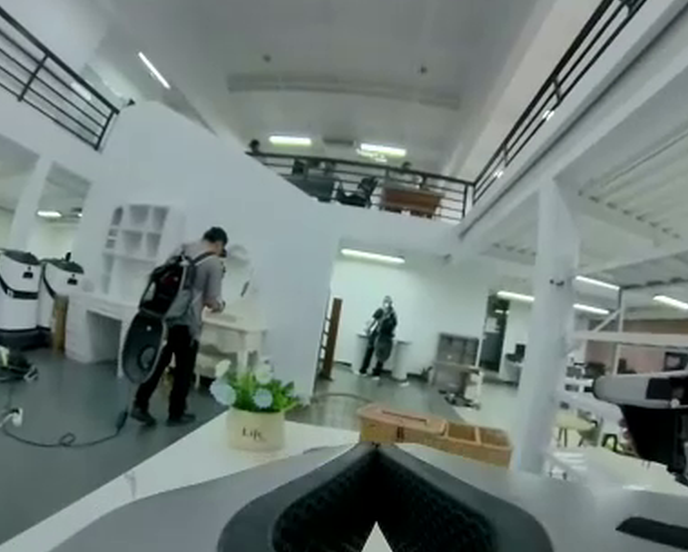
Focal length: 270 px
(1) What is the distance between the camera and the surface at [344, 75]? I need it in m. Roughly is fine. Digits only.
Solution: 4.9
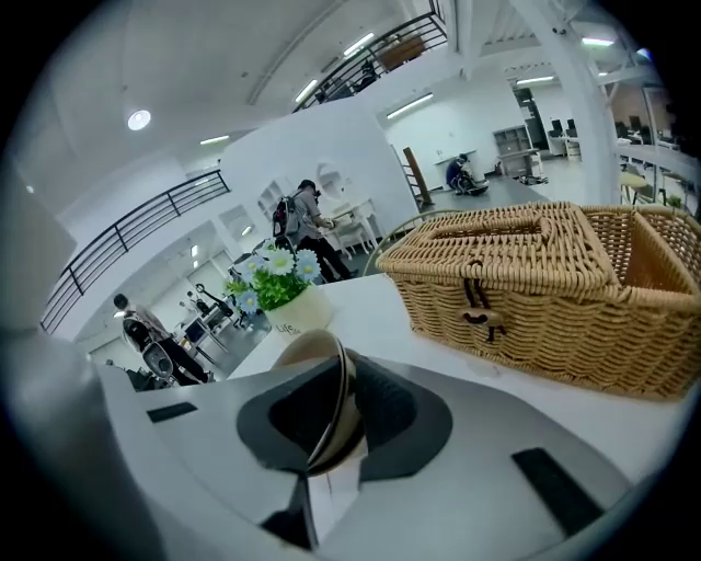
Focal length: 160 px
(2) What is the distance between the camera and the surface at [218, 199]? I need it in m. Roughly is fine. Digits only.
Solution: 3.3
